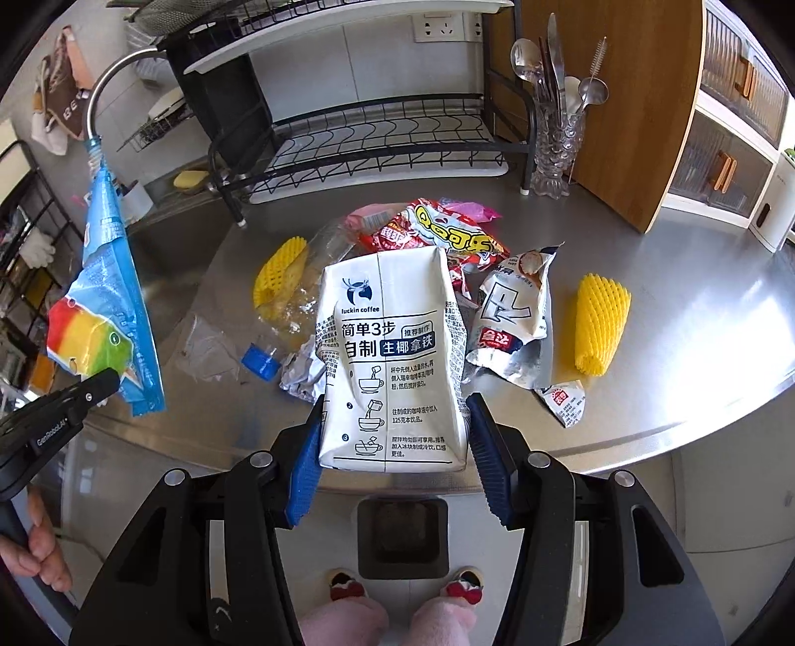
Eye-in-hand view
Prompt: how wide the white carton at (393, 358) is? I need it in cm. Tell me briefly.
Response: The width of the white carton at (393, 358) is 5.0 cm.

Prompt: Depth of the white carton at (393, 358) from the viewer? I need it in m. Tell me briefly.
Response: The white carton at (393, 358) sits 0.105 m from the camera.

